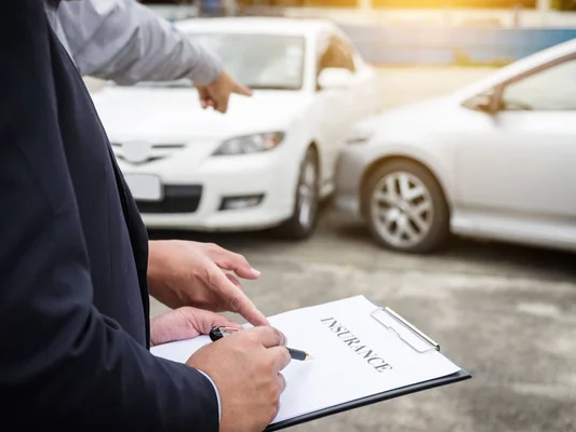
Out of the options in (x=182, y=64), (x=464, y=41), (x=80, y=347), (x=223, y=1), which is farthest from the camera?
(x=223, y=1)

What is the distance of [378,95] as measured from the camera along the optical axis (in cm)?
864

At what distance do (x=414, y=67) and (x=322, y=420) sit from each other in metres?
16.1

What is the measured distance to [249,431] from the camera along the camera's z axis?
1.01 meters

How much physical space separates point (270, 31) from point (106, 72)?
4.94 meters

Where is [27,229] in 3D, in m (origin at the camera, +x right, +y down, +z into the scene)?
(-0.24, 0.01, 0.77)

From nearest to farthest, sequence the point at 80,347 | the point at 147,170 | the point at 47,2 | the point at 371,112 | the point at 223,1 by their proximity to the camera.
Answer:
the point at 80,347
the point at 47,2
the point at 147,170
the point at 371,112
the point at 223,1

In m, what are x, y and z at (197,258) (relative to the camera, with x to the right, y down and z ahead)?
(-0.15, 0.07, 1.41)

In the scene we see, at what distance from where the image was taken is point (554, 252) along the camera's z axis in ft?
19.4

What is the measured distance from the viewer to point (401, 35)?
19.2 m

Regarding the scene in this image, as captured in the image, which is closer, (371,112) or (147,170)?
(147,170)

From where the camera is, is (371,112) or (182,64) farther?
(371,112)

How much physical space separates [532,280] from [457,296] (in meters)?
0.64

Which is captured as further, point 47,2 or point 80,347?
point 47,2

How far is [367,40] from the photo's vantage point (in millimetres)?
19561

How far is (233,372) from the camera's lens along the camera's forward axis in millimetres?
1011

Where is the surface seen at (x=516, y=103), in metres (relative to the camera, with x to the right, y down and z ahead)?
(1.49, -0.74, 5.40)

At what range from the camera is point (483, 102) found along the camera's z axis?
216 inches

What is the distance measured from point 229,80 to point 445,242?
4.20 m

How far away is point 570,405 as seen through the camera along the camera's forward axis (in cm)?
350

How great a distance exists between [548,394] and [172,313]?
266cm

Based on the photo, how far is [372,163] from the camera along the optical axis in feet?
19.7

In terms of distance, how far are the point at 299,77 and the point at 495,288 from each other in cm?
240
